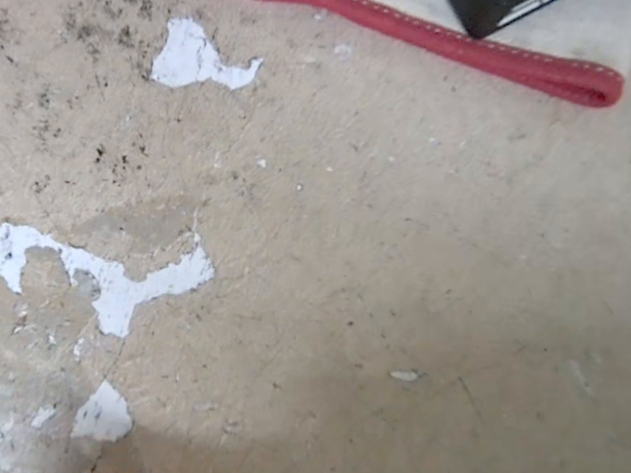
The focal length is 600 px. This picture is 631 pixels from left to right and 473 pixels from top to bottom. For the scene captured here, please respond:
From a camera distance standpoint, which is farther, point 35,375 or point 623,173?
point 623,173

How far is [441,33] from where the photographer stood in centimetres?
18.1

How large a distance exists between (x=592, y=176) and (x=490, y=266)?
38 mm

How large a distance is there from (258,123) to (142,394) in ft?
0.25

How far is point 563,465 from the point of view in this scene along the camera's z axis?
16.6cm

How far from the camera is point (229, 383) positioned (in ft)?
0.51

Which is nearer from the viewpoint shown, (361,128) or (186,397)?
(186,397)

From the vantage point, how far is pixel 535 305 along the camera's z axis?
175 millimetres

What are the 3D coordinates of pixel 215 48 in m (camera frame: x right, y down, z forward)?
(-0.030, -0.052, 0.177)

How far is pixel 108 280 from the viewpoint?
155 mm

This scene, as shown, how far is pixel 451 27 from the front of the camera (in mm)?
183

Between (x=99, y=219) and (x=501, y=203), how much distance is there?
11.0cm

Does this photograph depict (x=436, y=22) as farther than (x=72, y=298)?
Yes

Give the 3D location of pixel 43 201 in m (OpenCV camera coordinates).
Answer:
(-0.076, -0.009, 0.157)

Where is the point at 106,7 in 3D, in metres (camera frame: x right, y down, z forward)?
(-0.063, -0.065, 0.174)

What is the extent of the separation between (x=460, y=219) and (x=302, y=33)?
0.07 meters

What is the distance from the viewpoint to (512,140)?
185mm

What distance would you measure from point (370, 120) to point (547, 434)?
8.9 centimetres

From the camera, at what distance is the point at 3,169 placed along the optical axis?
157 mm

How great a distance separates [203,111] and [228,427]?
0.08m

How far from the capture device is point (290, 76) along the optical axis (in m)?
0.18
